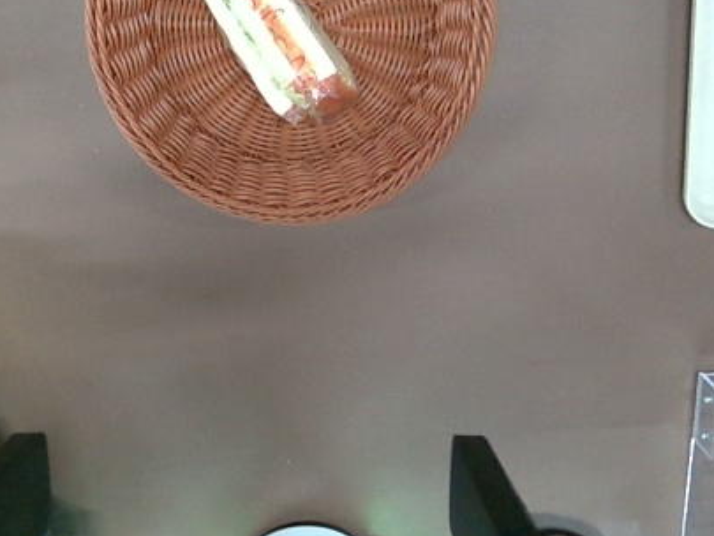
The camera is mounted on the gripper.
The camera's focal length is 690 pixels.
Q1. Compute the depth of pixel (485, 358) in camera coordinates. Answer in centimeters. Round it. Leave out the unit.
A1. 66

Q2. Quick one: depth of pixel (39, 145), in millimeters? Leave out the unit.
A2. 552

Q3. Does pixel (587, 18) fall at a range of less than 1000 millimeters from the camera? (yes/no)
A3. yes

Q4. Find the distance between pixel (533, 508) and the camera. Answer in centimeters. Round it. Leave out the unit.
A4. 74

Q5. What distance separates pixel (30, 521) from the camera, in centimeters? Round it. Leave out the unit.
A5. 14

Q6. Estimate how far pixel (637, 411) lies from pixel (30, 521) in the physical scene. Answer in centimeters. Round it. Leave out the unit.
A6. 65

